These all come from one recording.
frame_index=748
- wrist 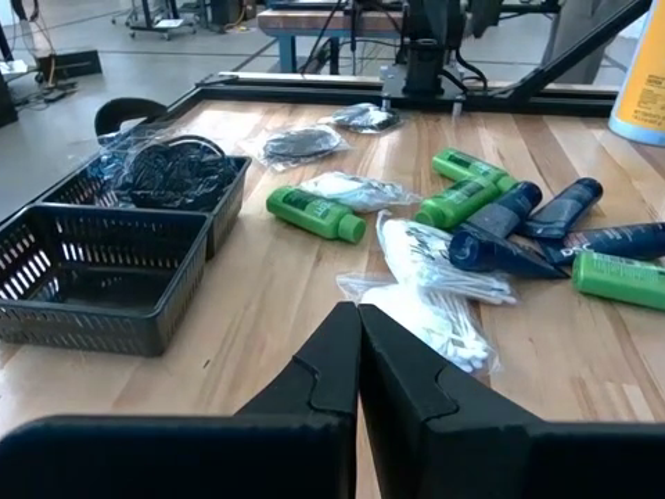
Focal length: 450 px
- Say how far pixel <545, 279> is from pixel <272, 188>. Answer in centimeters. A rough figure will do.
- distance from pixel <545, 279> to pixel <272, 188> is roughly 29 centimetres
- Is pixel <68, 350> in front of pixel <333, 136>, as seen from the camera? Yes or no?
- Yes.
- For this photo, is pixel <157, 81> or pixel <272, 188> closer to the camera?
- In this photo, of pixel <157, 81> and pixel <272, 188>, the one closer to the camera is pixel <272, 188>.
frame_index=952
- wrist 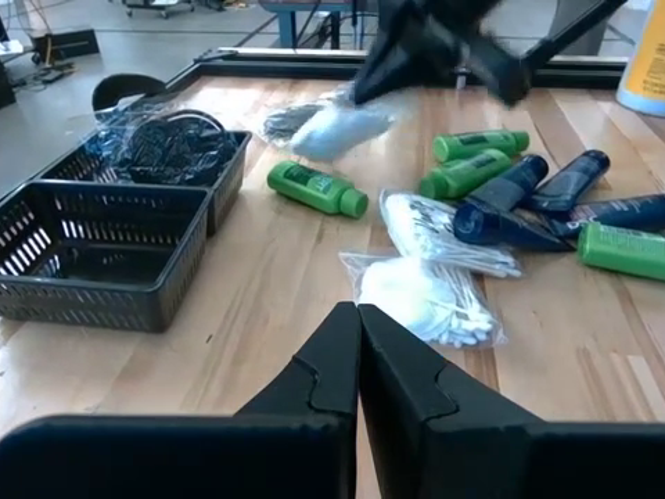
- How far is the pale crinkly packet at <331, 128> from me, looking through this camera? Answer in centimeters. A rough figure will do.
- In this image, the depth of the pale crinkly packet at <331, 128> is roughly 40 centimetres.
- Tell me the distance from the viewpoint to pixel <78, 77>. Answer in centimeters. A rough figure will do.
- The range from the camera to pixel <78, 77> is 395 centimetres.
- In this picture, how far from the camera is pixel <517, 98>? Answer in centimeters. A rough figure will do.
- The range from the camera to pixel <517, 98> is 32 centimetres.
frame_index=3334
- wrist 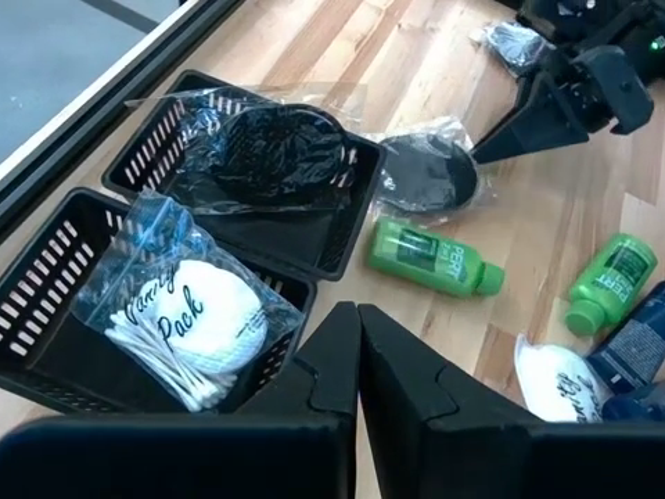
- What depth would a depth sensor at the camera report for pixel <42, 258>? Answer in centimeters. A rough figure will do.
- The distance between the lens and pixel <42, 258> is 24 centimetres.
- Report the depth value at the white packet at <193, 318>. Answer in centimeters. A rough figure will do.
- Along the camera's viewing axis, the white packet at <193, 318> is 24 centimetres out.
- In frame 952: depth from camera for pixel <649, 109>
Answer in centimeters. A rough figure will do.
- From the lens, pixel <649, 109> is about 60 centimetres away.
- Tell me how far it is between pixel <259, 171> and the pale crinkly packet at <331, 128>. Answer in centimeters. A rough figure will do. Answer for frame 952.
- The distance separating pixel <259, 171> and the pale crinkly packet at <331, 128> is roughly 12 centimetres.
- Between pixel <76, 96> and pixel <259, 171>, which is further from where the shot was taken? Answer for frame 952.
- Comparing pixel <259, 171> with pixel <76, 96>, the object at greater depth is pixel <76, 96>.
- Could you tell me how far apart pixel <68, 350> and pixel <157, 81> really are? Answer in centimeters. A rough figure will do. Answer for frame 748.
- Taking depth into account, pixel <68, 350> and pixel <157, 81> are 459 centimetres apart.
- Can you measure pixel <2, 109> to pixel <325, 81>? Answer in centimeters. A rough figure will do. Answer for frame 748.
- Pixel <325, 81> lies at a distance from pixel <2, 109> of about 380 centimetres.
